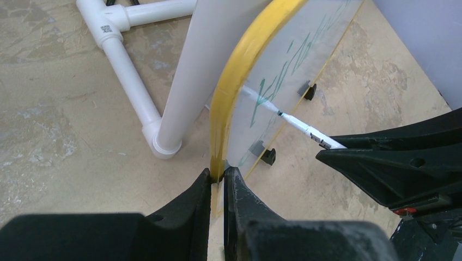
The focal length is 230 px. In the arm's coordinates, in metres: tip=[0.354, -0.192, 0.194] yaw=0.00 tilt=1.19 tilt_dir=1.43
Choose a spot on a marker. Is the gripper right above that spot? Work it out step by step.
Marker: pixel (326, 141)
Going straight down, the gripper lands at: (184, 191)
Error right in the image: about 0.110 m
Error up in the image: about 0.038 m
Image right, in the arm's axes = (cos(yaw), sin(yaw)) = (cos(0.00), sin(0.00)) = (1.000, 0.000)
Image up, in the arm's axes = (-sin(yaw), cos(yaw)) = (0.000, 1.000)
Move = error right * image right + error up * image up = 0.110 * (1.000, 0.000) + 0.038 * (0.000, 1.000) = (0.110, 0.038) m
Target = tip + move = (0.354, -0.192) + (0.110, 0.038) = (0.464, -0.154) m
Distance to move = sqrt(0.110^2 + 0.038^2) = 0.116 m
Lined up (within 0.02 m)? 0.116 >= 0.02, so no
